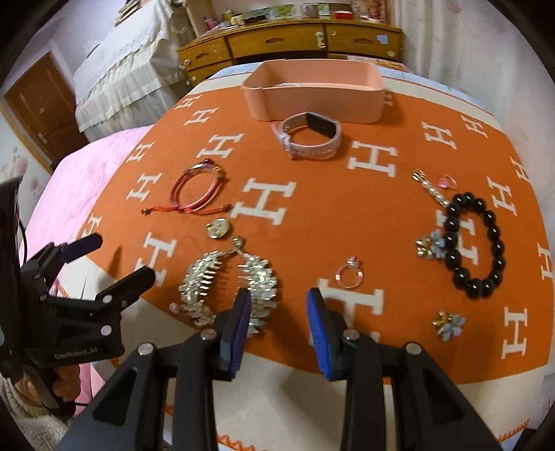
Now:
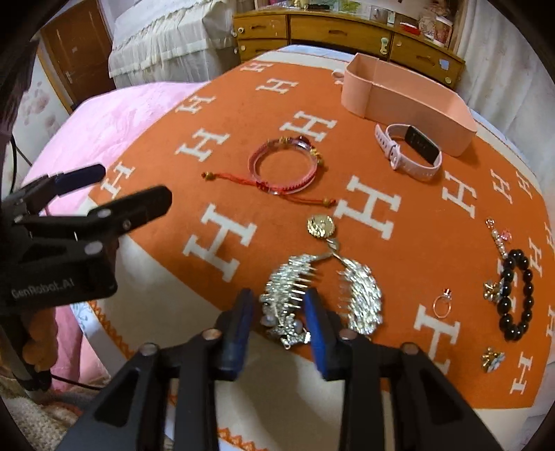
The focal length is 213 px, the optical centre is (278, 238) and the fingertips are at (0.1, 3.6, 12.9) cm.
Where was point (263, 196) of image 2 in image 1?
[182, 216]
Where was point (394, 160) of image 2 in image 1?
[287, 150]
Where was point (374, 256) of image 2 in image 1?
[266, 242]
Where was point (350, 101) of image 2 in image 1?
[253, 110]
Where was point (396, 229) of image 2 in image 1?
[289, 213]
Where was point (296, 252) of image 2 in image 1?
[202, 253]
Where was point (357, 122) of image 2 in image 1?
[263, 127]
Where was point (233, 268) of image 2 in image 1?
[163, 275]
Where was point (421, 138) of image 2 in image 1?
[318, 120]
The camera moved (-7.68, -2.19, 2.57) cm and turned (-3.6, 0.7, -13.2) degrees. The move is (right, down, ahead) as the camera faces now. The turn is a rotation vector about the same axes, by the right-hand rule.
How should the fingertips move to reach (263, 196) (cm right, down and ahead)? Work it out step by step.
Same point in image 1: (182, 216)
Lens distortion: too large to triangulate
Depth: about 16.2 cm
Right of the camera = (x - centre x) * depth / focal length = (263 - 278) * 16.2 / 213 = -1.1 cm
Down from the camera = (y - centre y) * depth / focal length = (196 - 238) * 16.2 / 213 = -3.2 cm
Offset = (right, down, depth) - fingertips = (-1.1, -3.2, 16.2) - (0.1, 3.6, 12.9) = (-1.2, -6.8, 3.3) cm
Would the fingertips close on that exact spot? no
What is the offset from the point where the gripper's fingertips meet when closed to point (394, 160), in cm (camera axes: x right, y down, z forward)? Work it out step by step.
Same point in image 1: (287, 150)
Lens distortion: too large to triangulate
Depth: about 16.0 cm
Right of the camera: about 10.4 cm
Down from the camera: about -7.0 cm
Offset = (right, down, depth) - fingertips = (10.4, -7.0, 16.0) - (0.1, 3.6, 12.9) = (10.3, -10.6, 3.1) cm
Would the fingertips close on that exact spot? no
